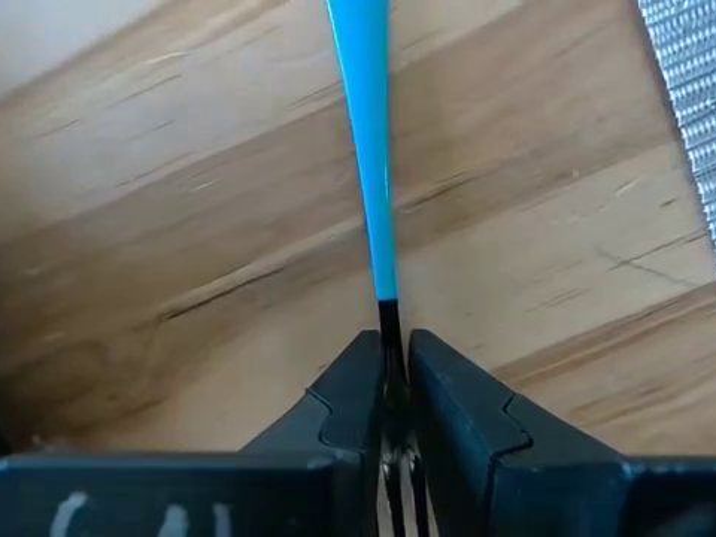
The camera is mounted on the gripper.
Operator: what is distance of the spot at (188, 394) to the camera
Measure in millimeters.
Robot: ~119 millimeters
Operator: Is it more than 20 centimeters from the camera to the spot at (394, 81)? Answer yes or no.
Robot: no
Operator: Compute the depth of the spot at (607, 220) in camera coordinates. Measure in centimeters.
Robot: ~10.3 centimeters
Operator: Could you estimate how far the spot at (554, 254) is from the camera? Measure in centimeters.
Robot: ~10.6 centimeters
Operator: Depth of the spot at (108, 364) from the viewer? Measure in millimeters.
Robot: ~119 millimeters
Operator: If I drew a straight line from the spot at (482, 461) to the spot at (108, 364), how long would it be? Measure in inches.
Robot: ~3.8 inches
